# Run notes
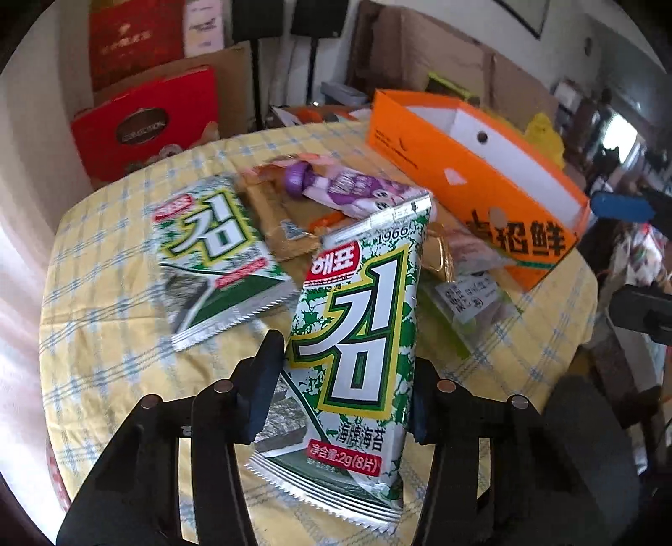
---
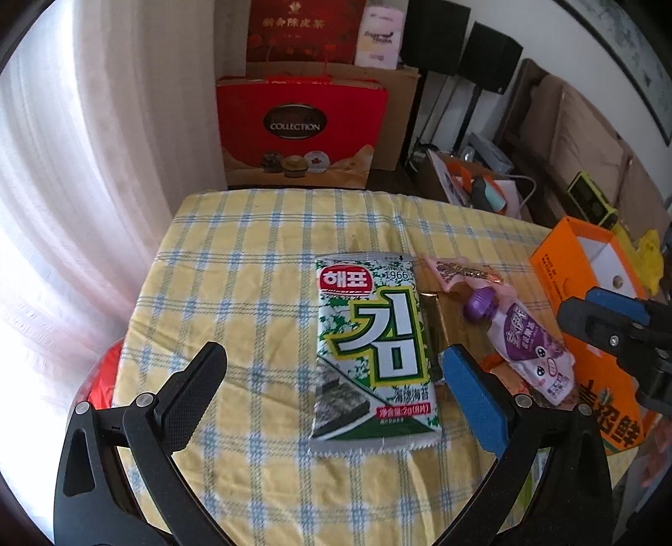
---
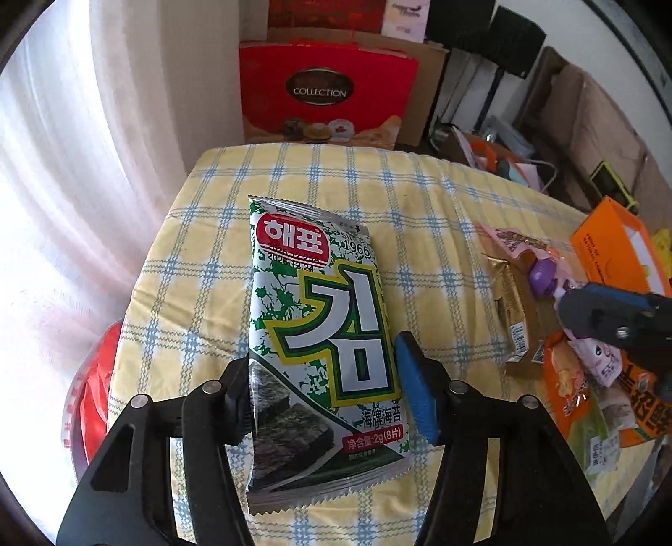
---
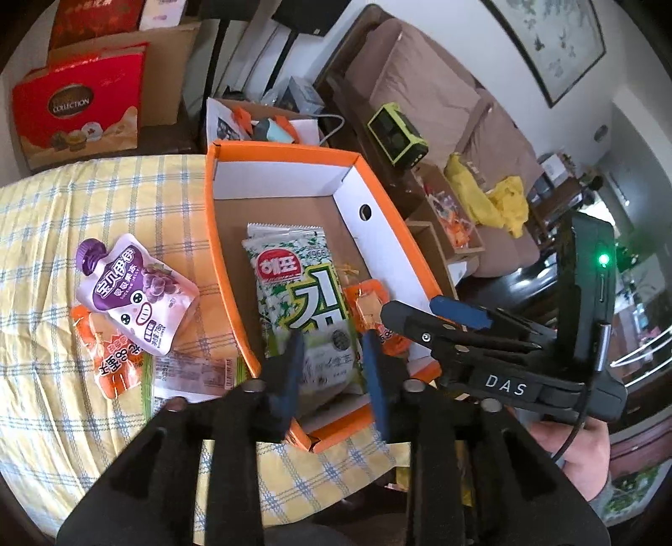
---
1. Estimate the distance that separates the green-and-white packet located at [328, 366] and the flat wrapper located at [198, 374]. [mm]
101
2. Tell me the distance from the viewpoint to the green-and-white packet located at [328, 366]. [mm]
194
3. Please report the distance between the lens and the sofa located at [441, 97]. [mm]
753
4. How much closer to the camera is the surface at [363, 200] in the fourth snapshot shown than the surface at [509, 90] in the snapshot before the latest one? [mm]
349
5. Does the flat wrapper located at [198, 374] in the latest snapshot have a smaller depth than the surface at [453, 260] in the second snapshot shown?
yes
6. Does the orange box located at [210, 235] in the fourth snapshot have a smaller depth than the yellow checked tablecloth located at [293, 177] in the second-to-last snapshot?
yes
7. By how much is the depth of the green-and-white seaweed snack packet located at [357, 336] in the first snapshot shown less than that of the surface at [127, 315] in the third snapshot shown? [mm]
26
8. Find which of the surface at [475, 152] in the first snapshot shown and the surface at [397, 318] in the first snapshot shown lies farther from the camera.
surface at [475, 152] in the first snapshot shown
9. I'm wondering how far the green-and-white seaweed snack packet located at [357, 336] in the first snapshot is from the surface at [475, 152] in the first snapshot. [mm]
370
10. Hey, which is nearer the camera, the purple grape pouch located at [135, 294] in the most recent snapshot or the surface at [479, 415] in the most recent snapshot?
surface at [479, 415] in the most recent snapshot
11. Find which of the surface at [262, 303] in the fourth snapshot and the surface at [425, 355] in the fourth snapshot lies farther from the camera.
surface at [425, 355] in the fourth snapshot
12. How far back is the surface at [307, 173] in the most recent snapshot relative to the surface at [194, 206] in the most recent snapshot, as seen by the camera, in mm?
38
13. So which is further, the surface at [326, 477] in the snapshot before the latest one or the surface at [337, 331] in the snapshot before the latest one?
surface at [337, 331] in the snapshot before the latest one
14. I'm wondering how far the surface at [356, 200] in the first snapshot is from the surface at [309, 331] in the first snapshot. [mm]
107
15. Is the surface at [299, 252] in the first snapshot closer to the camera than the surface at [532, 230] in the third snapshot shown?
yes
